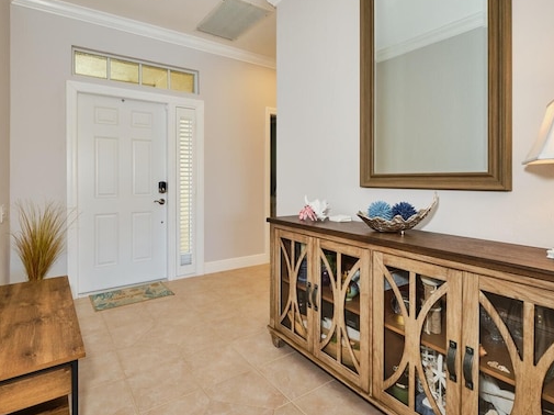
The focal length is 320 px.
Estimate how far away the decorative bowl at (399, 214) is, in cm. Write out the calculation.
Endpoints: (356, 215), (438, 204)
Physical span ~ 39.9 cm
Span in pixels = sqrt((438 - 356)**2 + (215 - 204)**2) = 83 px
Depth = focal length * physical span / span in pixels = 320 * 39.9 / 83 = 153.8 cm
